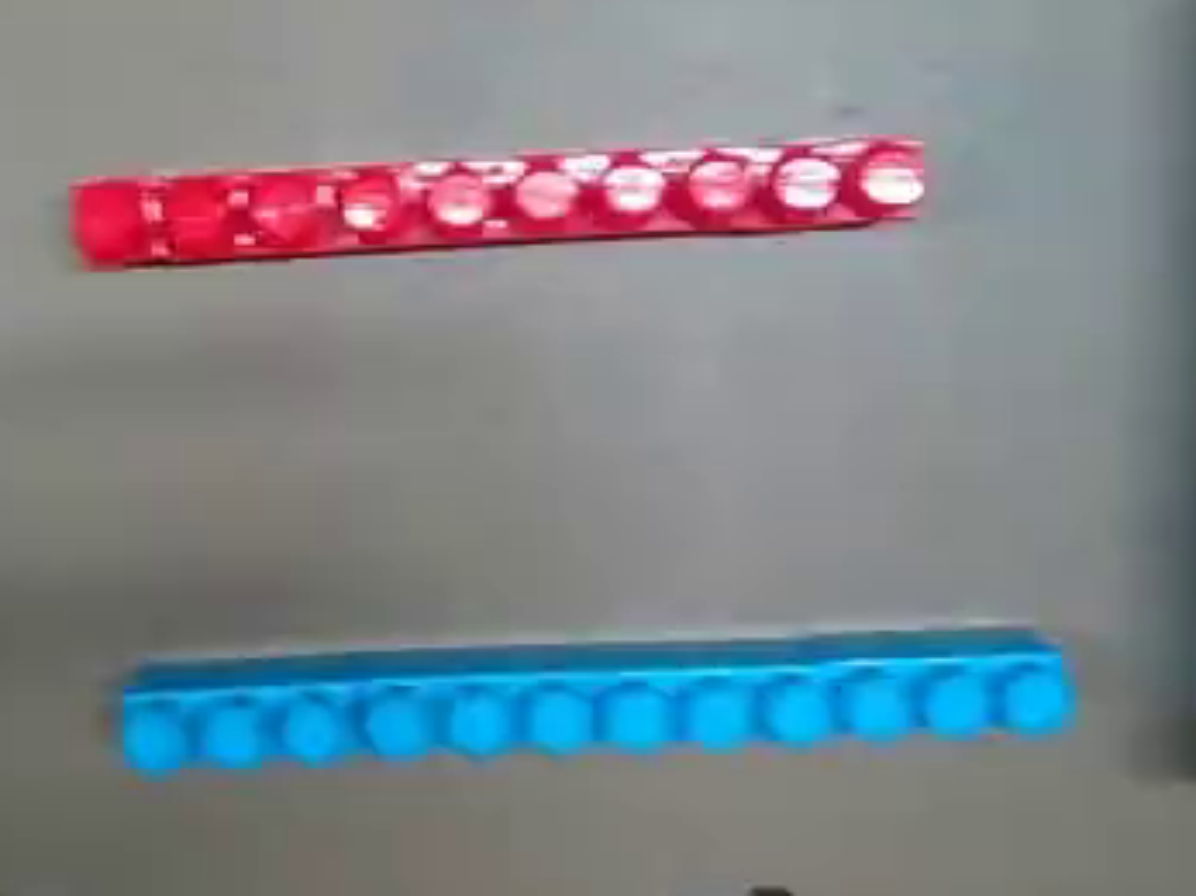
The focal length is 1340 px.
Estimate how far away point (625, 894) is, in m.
0.592
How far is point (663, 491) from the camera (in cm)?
55.5
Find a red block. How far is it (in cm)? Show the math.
Pixel: (849, 180)
Endpoints: (73, 225), (923, 179)
Size in pixels = sqrt((923 - 73)^2 + (225 - 179)^2) = 851 px
Real size: about 30.9 cm
Distance from the camera = focal length * real size / size in pixels = 1340 * 30.9 / 851 = 48.7 cm
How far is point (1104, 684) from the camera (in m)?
0.574
